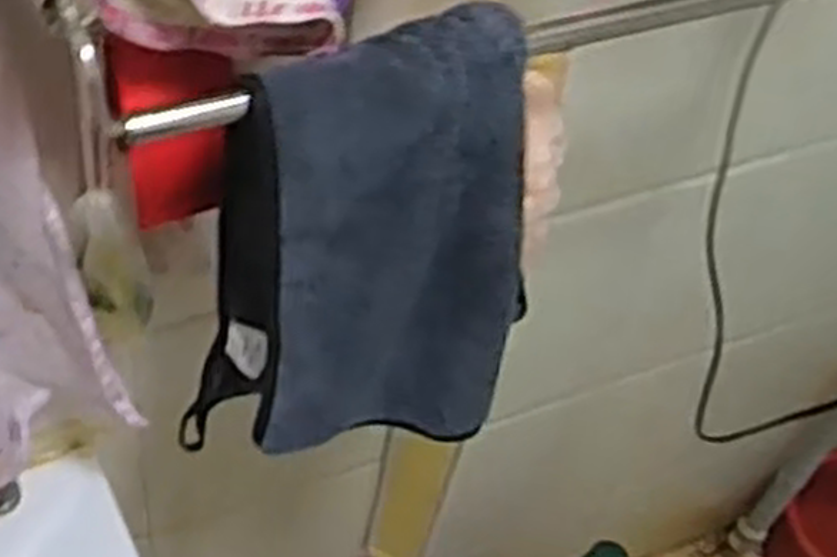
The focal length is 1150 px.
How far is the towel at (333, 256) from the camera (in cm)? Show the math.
Opposite edges: (460, 3), (460, 442)
Actual size: about 24.1 cm
Size in the image = 442 - 3 = 439 px
Distance from the camera = focal length * actual size / size in the image = 1150 * 24.1 / 439 = 63.1 cm
